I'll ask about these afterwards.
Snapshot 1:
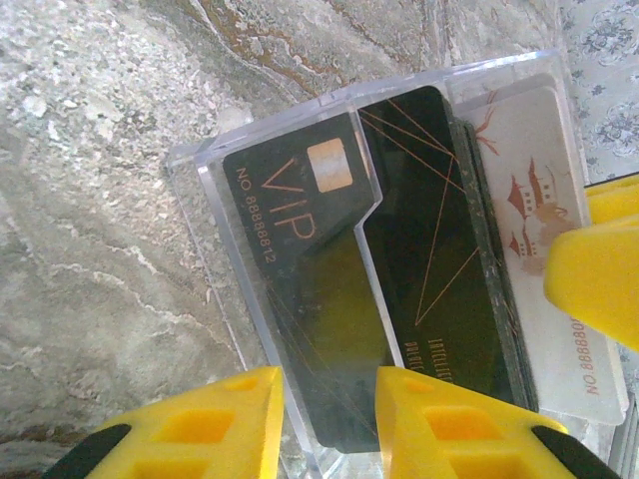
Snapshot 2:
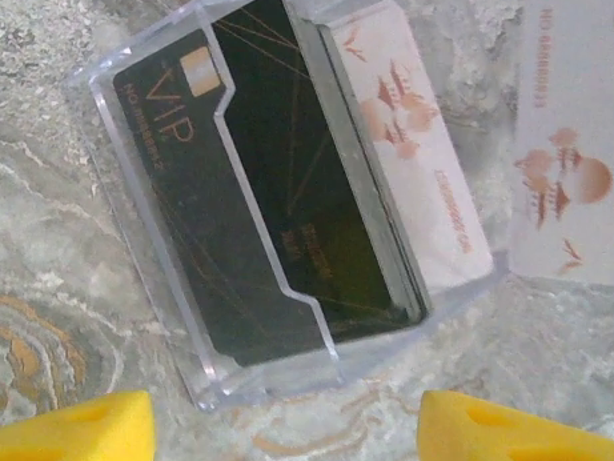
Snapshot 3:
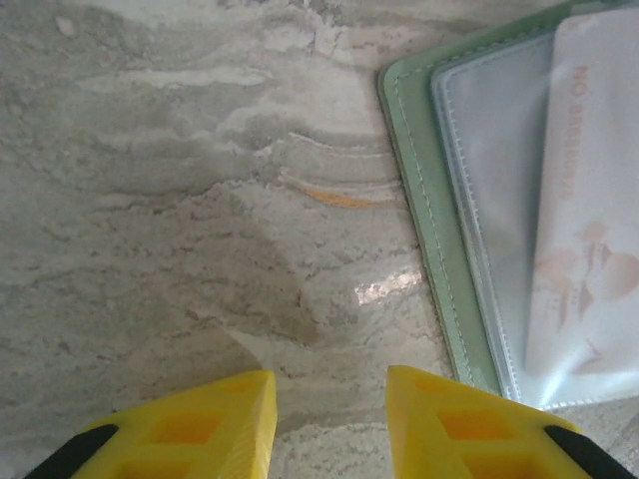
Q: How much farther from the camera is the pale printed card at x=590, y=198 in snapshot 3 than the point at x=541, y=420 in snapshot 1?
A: 26 mm
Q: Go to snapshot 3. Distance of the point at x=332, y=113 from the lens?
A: about 85 mm
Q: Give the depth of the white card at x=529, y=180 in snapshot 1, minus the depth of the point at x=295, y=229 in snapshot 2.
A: -48 mm
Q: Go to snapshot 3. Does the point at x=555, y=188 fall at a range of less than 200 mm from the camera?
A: yep
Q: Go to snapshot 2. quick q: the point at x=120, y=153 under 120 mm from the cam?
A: nope
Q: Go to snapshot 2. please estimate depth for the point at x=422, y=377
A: about 227 mm
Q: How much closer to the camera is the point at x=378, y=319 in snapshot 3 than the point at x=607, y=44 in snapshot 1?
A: 371 mm
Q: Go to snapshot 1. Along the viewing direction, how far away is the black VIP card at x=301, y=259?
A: about 100 mm
